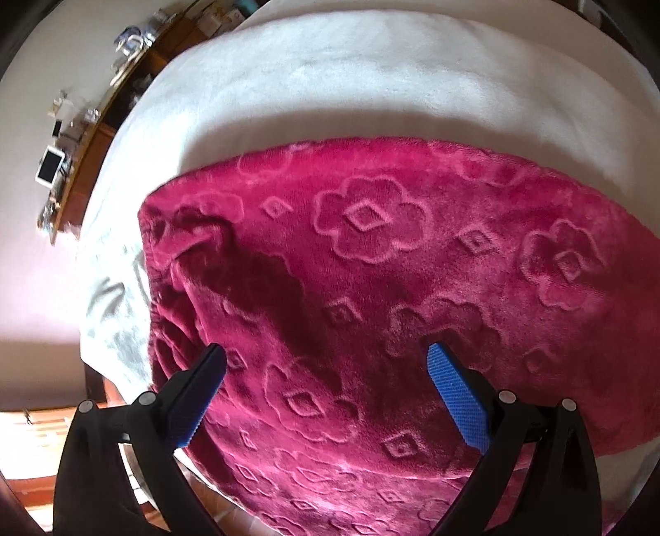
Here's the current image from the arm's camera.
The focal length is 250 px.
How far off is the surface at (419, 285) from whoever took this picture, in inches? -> 6.4in
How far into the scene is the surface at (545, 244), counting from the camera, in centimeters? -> 12.3cm
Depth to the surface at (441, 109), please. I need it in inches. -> 5.8in
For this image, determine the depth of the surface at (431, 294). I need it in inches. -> 6.2in
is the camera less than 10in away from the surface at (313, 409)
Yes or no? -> yes
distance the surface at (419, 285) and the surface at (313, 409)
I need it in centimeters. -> 11.6cm
